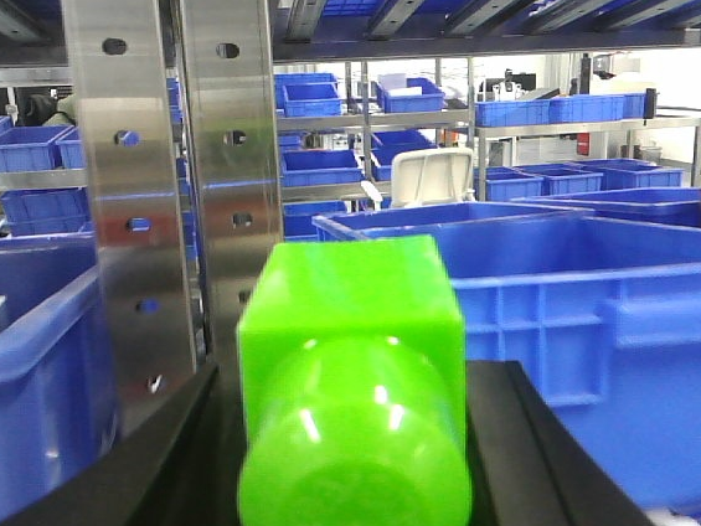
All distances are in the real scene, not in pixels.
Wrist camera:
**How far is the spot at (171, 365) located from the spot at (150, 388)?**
They're about 19 millimetres apart.

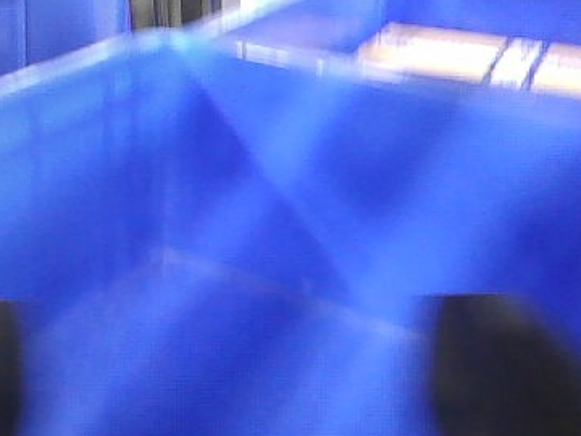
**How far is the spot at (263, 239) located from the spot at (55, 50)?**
They're about 325 millimetres apart.

